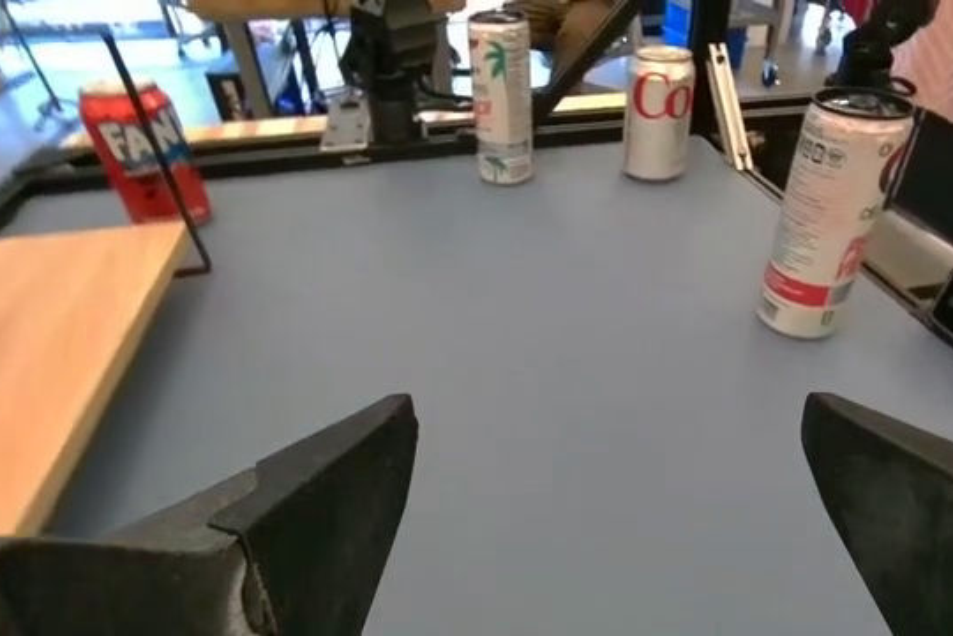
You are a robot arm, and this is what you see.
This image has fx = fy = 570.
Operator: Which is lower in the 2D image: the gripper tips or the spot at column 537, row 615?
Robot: The spot at column 537, row 615.
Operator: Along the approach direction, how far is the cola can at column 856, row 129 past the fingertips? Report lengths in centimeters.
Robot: Roughly 25 centimeters.
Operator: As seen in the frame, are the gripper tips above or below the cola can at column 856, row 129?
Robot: Below.
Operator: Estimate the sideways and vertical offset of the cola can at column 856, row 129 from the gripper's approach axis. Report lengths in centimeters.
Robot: Right by 16 centimeters, then up by 5 centimeters.
